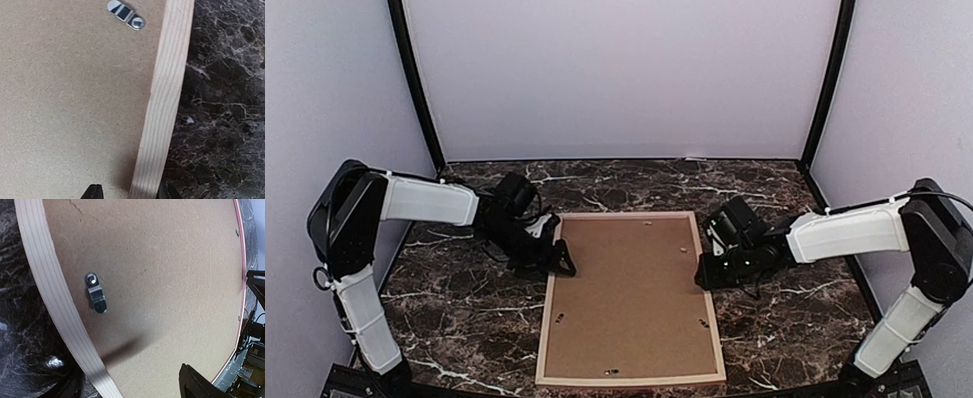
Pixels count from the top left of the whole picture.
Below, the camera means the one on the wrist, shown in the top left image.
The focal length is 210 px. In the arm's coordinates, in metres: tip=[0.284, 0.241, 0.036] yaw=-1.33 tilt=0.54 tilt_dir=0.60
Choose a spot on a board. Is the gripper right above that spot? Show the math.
Board: pixel (45, 93)
Going straight down, the gripper lands at: (133, 187)
Offset right in the picture ≈ -0.056 m
Offset up in the picture ≈ 0.050 m
Picture right, in the arm's axes = (cos(yaw), sin(yaw)) = (cos(-1.33), sin(-1.33)) = (0.238, -0.971)
Picture up, in the arm's axes = (-sin(yaw), cos(yaw)) = (0.971, 0.238)
Move = offset right * picture right + offset up * picture up = -0.056 * (0.238, -0.971) + 0.050 * (0.971, 0.238) = (0.035, 0.066) m
Goal = tip + move = (0.284, 0.241) + (0.035, 0.066) = (0.319, 0.307) m
Length of the move = sqrt(0.035^2 + 0.066^2) = 0.075 m
Lined up (within 0.02 m)? 0.075 >= 0.02, so no
